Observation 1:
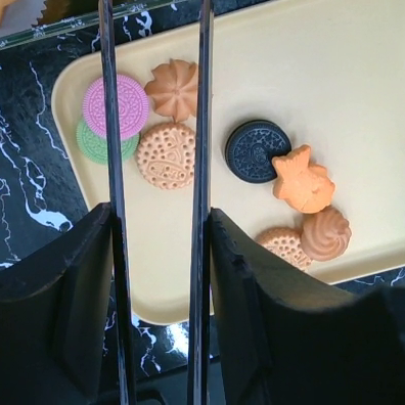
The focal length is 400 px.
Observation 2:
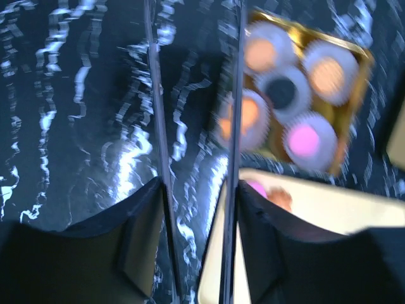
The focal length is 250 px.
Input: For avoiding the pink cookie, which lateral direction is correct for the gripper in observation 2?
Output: left
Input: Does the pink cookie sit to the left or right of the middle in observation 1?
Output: left
